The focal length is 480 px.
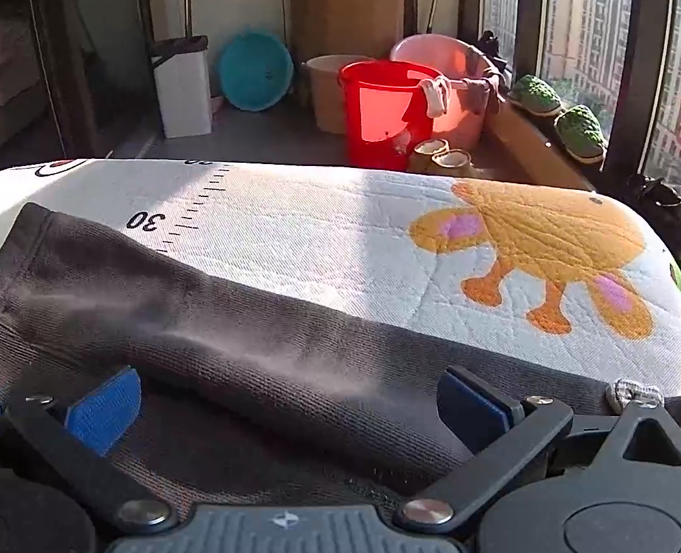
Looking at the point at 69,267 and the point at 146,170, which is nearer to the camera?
the point at 69,267

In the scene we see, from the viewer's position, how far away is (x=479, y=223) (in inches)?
14.00

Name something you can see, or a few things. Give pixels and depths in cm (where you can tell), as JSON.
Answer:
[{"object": "garment", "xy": [255, 353]}, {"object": "mat", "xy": [345, 236], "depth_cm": 34.3}, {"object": "teal basin", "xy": [251, 72], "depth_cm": 199.1}, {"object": "printed orange animal", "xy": [539, 243], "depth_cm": 33.9}, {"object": "red bucket", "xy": [385, 114], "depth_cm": 138.9}]

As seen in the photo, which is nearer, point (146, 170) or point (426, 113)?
point (146, 170)

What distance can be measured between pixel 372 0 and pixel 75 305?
6.264ft

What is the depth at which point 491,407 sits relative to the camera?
104 millimetres

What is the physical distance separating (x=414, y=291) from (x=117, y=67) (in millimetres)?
2075

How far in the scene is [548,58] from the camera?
4.749 feet

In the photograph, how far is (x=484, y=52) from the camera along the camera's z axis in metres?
1.879

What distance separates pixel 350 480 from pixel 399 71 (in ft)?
5.181

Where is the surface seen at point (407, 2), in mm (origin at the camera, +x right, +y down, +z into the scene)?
(346, -1267, 1983)

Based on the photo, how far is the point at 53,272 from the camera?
0.288m

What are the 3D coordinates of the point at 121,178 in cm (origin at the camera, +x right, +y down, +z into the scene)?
(-20.6, -9.3, 41.8)

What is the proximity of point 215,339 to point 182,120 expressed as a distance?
1.764 meters

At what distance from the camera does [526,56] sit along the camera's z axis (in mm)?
1552

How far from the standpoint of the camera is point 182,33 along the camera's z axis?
77.02 inches

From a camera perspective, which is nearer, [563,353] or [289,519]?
[289,519]

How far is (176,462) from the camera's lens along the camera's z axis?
19.6 cm
